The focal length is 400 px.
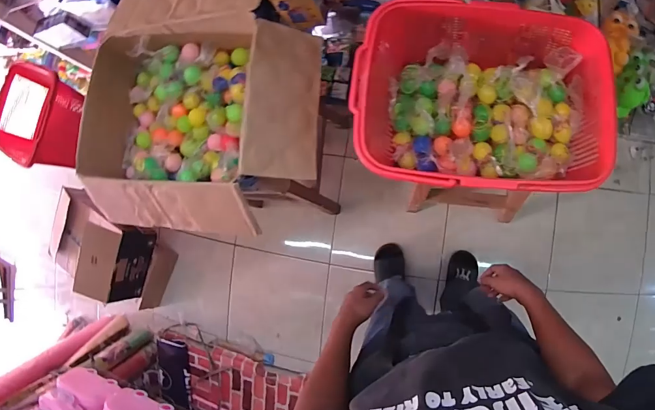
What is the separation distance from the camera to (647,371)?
10.61 inches

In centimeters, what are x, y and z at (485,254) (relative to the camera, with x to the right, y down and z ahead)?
(54.5, 18.1, 132.7)

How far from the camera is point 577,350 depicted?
1.365 feet

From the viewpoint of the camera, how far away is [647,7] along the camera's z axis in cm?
94.4

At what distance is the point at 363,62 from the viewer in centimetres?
58.3

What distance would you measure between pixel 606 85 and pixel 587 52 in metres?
0.076

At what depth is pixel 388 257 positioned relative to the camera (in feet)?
4.530

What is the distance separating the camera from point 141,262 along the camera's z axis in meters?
1.474

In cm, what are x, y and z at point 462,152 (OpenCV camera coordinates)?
(24.2, -9.3, 69.3)

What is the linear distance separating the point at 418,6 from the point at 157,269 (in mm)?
1430

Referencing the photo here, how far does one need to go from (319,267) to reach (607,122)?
116.4cm

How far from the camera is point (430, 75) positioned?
70.4 cm

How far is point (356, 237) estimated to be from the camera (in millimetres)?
1483

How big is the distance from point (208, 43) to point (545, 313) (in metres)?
0.773

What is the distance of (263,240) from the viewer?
1573 millimetres

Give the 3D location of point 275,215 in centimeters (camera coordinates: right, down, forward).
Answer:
(-20.2, 4.2, 155.8)
